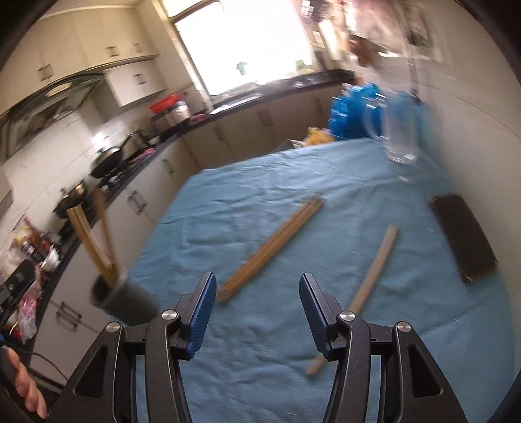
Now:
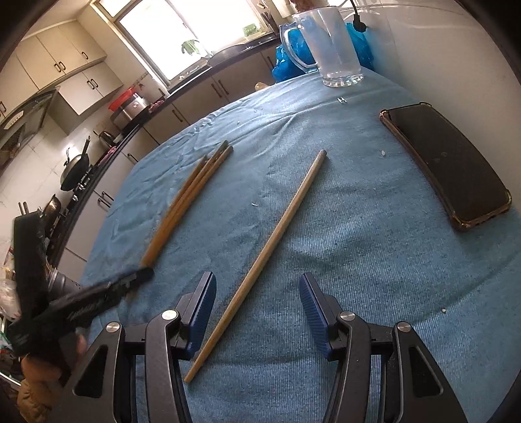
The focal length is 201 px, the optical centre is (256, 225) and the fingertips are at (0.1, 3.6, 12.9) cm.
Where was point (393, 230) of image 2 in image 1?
[433, 278]
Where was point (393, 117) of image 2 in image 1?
[439, 206]
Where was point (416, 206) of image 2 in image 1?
[445, 265]
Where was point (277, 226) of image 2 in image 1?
[371, 269]
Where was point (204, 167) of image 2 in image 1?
[304, 212]
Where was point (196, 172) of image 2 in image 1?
[294, 213]
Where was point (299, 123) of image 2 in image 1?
[377, 193]
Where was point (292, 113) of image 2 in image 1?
[369, 182]
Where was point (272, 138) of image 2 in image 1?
[356, 200]
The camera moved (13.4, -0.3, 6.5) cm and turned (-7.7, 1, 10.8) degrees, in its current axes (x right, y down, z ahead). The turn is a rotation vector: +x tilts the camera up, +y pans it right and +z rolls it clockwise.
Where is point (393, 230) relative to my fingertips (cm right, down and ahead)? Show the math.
Match in image 1: (433, 278)
Lens distortion: too large to triangulate
Estimated depth ≈ 11.7 cm
Right of the camera ≈ 9.6 cm
Down from the camera ≈ 0.4 cm
From the fingertips = (right, down, depth) − fingertips = (9.6, 0.4, 11.7) − (0.1, 3.6, 12.9) = (9.5, -3.2, -1.2) cm
Between the fingers? no
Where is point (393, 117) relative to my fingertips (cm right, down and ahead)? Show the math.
Match in image 1: (439, 206)
Lens distortion: too large to triangulate
Estimated depth ≈ 16.0 cm
Right of the camera ≈ 15.3 cm
Down from the camera ≈ -12.0 cm
From the fingertips = (right, down, depth) − fingertips = (15.3, -12.0, 16.0) − (0.1, 3.6, 12.9) = (15.2, -15.6, 3.1) cm
Between the fingers? no
